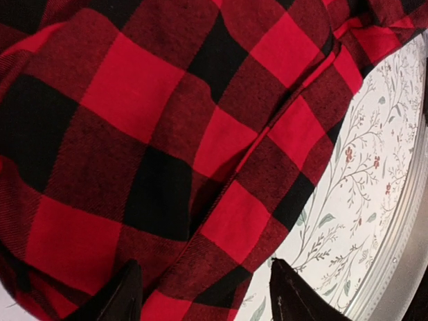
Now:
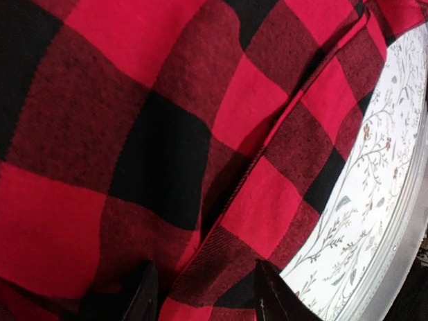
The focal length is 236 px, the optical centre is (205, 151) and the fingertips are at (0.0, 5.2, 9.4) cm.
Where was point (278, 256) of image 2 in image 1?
[249, 261]
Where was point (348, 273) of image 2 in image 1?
[340, 284]
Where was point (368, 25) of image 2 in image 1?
[335, 62]
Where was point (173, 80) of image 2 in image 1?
[165, 137]
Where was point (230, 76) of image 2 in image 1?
[206, 125]
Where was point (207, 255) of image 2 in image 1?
[189, 256]
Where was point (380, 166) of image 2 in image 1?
[368, 184]
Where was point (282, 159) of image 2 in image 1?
[251, 182]
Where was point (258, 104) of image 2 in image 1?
[231, 143]
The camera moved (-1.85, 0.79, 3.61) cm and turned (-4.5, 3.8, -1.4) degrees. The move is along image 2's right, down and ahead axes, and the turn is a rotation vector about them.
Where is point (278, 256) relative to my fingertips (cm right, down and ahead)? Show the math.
In image 1: (249, 261)
Lens distortion: significant, but it mostly cancels in the depth
Corrected for the turn = (249, 261) rotated by (4.5, -3.8, 1.4) degrees = (229, 239)
Shift in x = 229 - 278 = -49 px
Pixels from centre = 229 - 205 = 24 px
Depth = (focal length * move right - pixels from centre * move ahead) / shift = (236 * (-1.85) - 24 * 3.61) / (-49) = (-436.6 - 86.64) / (-49) = -523.24 / (-49) = 10.7 cm
Right of the camera ~ 3.6 cm
Down from the camera ~ 5.3 cm
Offset = (right, down, depth) - fingertips = (3.6, 5.3, 10.7) - (0.0, 5.2, 9.4) = (3.6, 0.1, 1.3) cm
If I closed now, would that point be between the fingertips? maybe
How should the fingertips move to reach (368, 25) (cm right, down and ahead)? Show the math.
In image 1: (335, 62)
Lens distortion: too large to triangulate
Depth ~ 12.0 cm
Right of the camera ~ 11.2 cm
Down from the camera ~ -8.7 cm
Offset = (right, down, depth) - fingertips = (11.2, -8.7, 12.0) - (0.0, 5.2, 9.4) = (11.2, -13.9, 2.6) cm
If I closed now, would that point be between the fingertips? no
